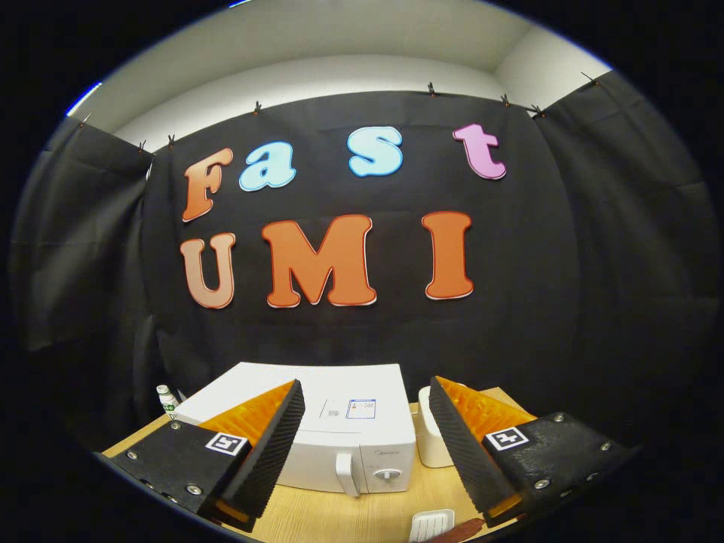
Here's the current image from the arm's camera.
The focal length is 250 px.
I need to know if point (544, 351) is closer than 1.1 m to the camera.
Yes

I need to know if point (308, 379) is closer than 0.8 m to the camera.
Yes

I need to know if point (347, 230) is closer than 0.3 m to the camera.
No

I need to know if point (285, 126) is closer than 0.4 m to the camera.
No

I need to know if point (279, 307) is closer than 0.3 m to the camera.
No

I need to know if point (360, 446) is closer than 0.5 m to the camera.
Yes

